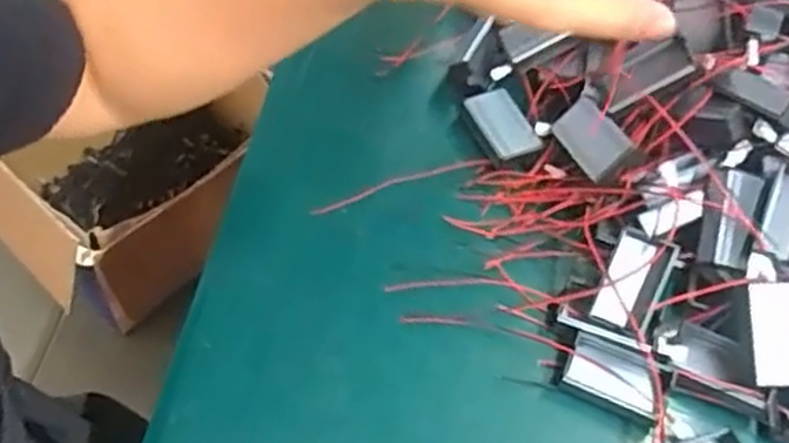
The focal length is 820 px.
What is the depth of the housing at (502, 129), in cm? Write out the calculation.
Opposite edges: (477, 94), (521, 157)
Physical size: about 4.6 cm
Apparent size = sqrt((521 - 477)^2 + (157 - 94)^2) = 77 px
Distance = focal length * physical size / apparent size = 820 * 4.6 / 77 = 49.0 cm
